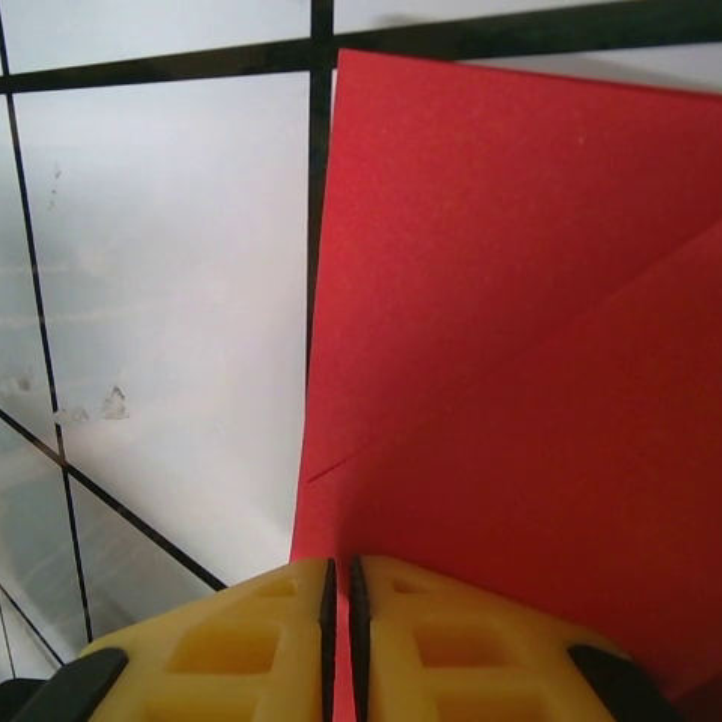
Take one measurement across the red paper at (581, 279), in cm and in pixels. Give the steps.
Physical size ≈ 5.7 cm
Edges: (551, 612), (600, 83)
Size in the image = √((600 - 551)² + (612 - 83)²) = 531 px
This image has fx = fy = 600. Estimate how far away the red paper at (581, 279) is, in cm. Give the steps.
Distance from the camera = focal length · physical size / size in the image = 600 · 5.7 / 531 = 6.4 cm
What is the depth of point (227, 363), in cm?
10.4
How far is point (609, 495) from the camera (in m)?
0.06
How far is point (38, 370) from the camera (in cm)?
16.7
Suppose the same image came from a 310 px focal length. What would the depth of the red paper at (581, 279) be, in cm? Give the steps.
Distance from the camera = focal length · physical size / size in the image = 310 · 5.7 / 531 = 3.3 cm
